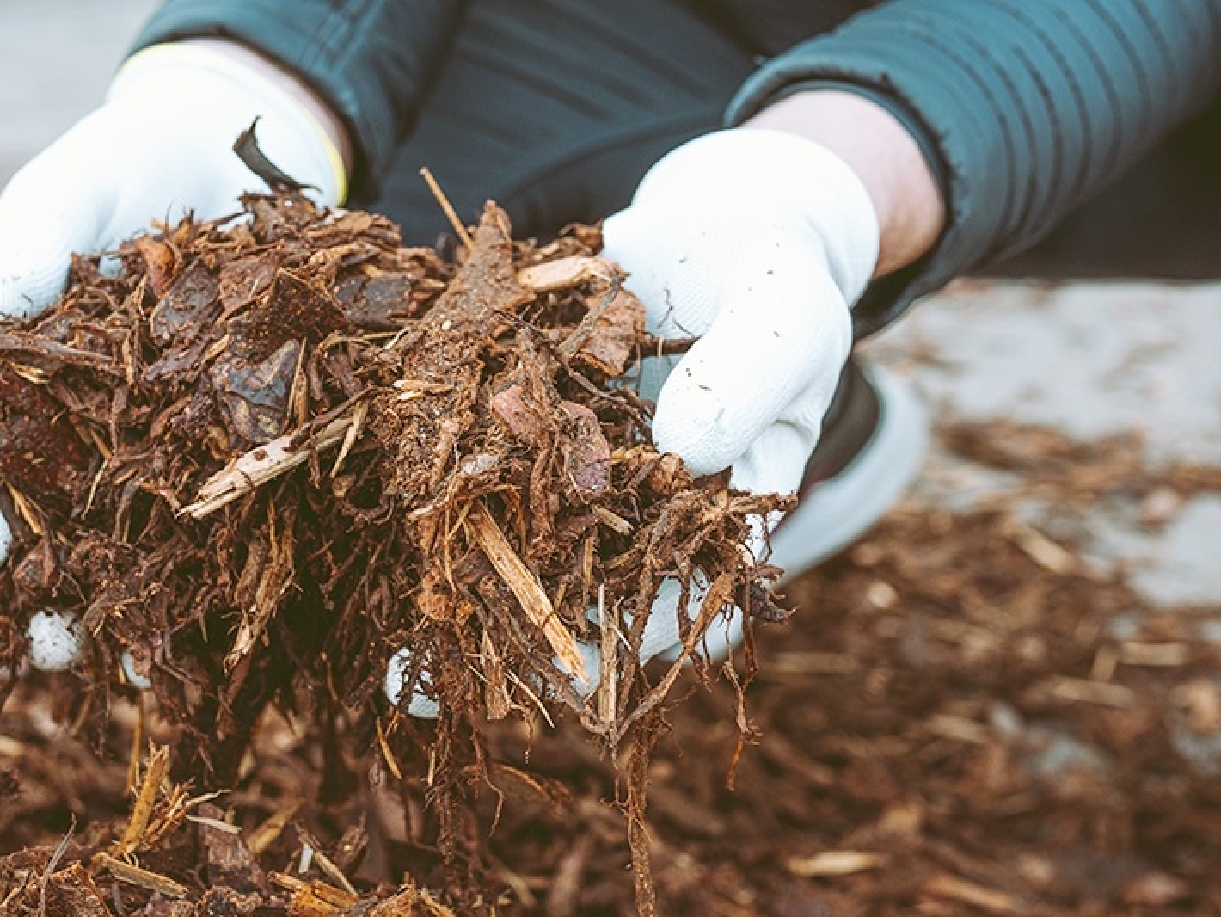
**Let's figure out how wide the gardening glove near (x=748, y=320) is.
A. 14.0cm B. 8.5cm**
B.

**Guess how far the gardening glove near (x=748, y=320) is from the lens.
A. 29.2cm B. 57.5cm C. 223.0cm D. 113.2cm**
B.

